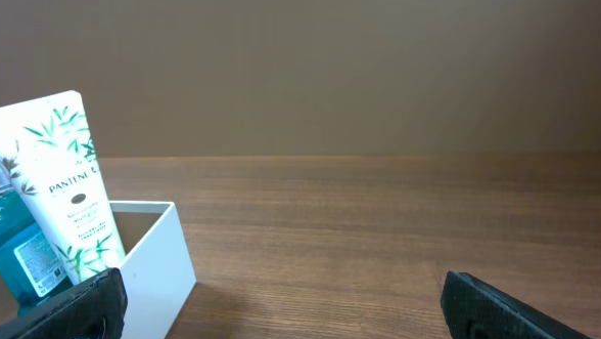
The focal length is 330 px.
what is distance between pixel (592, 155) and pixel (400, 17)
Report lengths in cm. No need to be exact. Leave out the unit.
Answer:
39
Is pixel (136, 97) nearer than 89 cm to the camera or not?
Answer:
yes
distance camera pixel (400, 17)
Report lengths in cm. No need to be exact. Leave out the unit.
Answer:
50
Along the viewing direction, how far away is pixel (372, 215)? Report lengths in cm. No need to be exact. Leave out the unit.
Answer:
45
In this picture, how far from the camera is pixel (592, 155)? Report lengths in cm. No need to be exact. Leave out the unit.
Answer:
55
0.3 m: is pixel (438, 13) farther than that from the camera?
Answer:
yes
